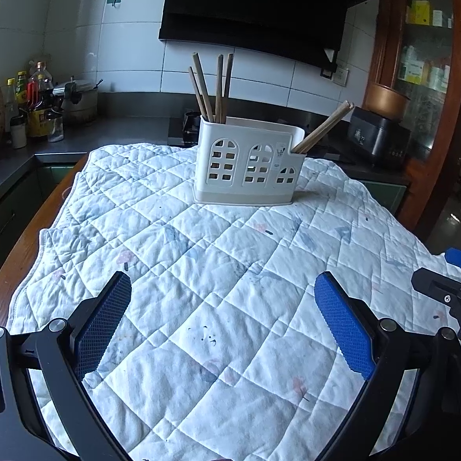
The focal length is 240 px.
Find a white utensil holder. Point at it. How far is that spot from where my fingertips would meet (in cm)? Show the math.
Where the fingertips would meet: at (222, 270), depth: about 13.1 cm
White utensil holder: at (245, 161), depth: about 38.9 cm
Forward = object depth - fingertip depth = 38.9 - 13.1 = 25.8 cm
Right of the fingertips: about 3.6 cm
Down from the fingertips: about -10.9 cm
Distance = sqrt(forward^2 + right^2 + down^2) = sqrt(25.8^2 + 3.6^2 + (-10.9)^2) = 28.2 cm
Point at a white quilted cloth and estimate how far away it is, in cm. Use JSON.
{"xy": [223, 358], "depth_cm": 19.3}
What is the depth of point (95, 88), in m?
0.838
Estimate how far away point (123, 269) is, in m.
0.265
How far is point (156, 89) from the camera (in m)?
1.028
